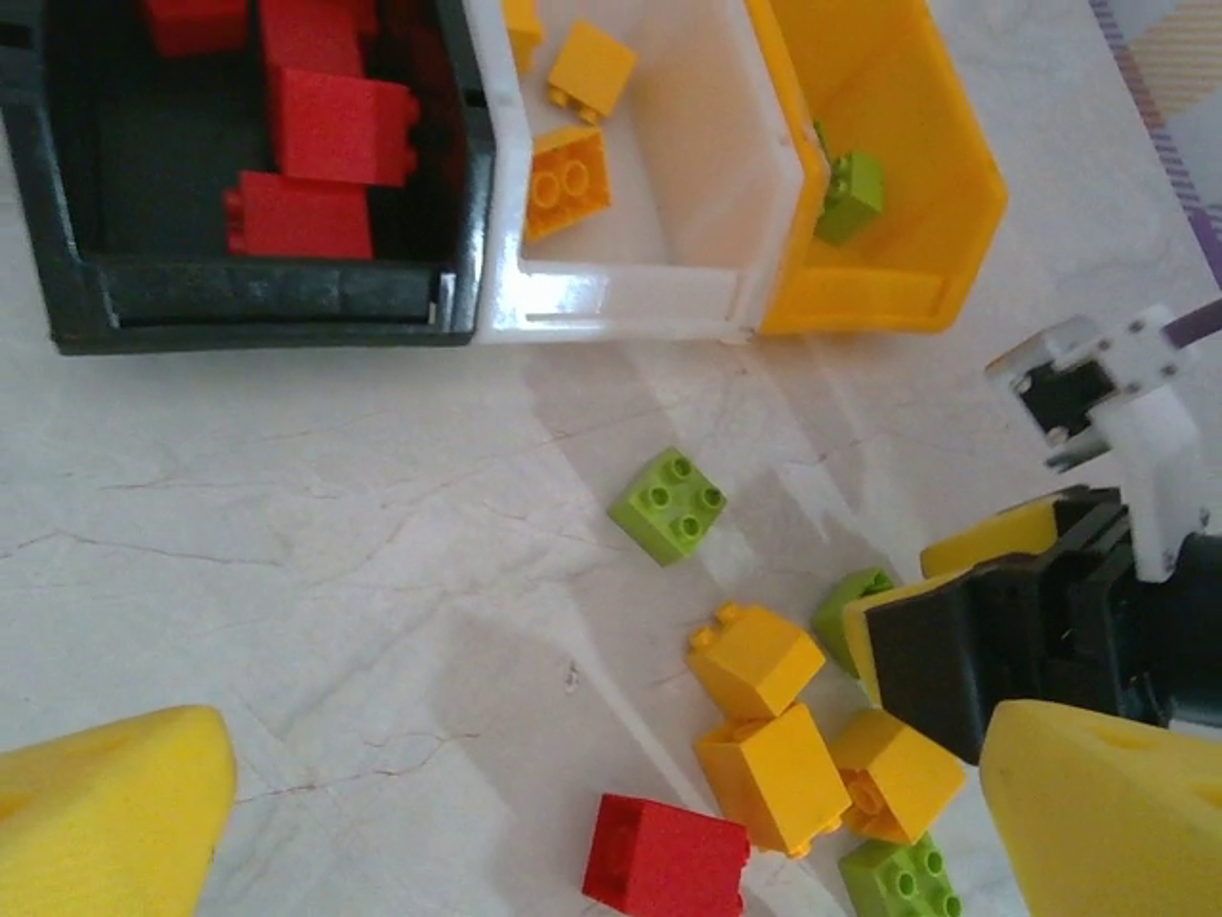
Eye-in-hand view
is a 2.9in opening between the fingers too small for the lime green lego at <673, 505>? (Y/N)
N
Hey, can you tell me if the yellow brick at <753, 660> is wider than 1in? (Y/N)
Y
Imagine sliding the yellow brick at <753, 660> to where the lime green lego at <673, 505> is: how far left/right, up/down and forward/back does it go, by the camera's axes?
left: 1.1in, then up: 2.1in, then forward: 0.5in
